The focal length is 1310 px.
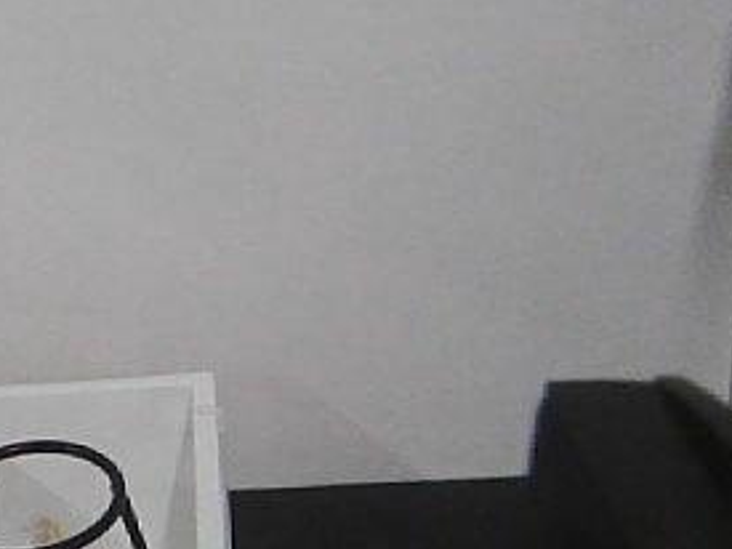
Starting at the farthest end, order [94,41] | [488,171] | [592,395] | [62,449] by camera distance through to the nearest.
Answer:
1. [488,171]
2. [94,41]
3. [62,449]
4. [592,395]

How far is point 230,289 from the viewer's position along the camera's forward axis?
2.397 ft

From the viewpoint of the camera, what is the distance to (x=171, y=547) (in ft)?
2.160

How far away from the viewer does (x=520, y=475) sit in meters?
0.803

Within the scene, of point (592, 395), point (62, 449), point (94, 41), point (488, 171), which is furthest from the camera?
point (488, 171)

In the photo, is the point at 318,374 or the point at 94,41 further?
the point at 318,374

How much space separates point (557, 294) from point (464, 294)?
5.1 cm

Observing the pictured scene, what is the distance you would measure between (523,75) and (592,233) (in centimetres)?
10.0

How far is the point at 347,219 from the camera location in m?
0.721

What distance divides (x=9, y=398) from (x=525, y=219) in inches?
11.48

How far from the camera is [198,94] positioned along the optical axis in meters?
0.681

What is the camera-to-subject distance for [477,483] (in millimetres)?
795

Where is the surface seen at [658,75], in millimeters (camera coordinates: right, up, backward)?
(152, 105, -707)

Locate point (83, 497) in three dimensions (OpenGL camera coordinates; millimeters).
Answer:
(-129, -102, -606)

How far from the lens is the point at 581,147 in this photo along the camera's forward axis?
719 millimetres

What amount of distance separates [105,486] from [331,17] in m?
0.260

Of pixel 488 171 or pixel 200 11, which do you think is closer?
pixel 200 11

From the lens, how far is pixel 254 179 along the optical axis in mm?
705

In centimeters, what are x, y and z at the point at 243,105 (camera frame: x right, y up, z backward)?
(-6.4, 8.9, -68.6)

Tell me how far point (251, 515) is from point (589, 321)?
0.219 m

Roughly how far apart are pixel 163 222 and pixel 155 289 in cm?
4.0

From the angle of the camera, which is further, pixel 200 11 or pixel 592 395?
pixel 200 11

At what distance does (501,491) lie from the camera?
79.0 cm
